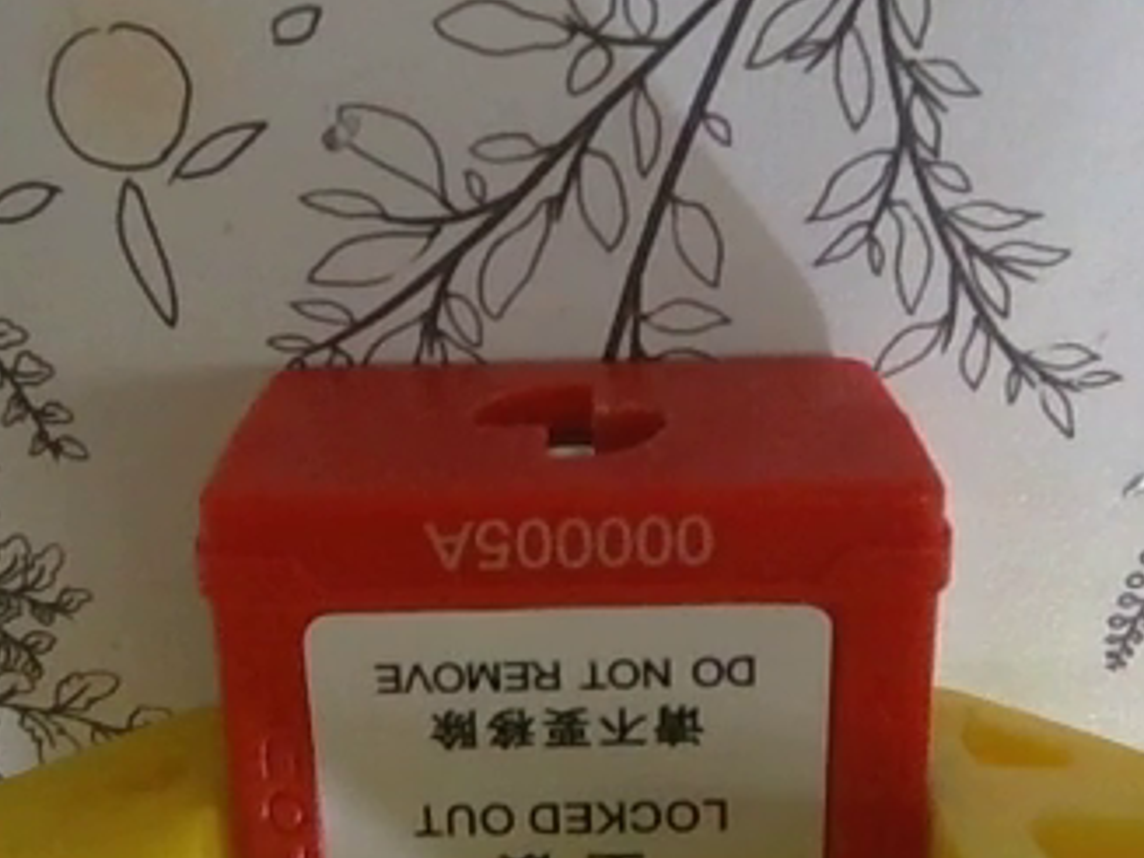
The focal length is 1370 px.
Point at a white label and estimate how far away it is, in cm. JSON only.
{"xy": [572, 800], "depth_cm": 7.4}
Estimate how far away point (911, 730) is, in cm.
7.3
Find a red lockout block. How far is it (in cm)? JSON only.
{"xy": [578, 628], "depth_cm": 7.1}
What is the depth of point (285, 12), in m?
0.081
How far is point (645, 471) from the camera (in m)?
0.072
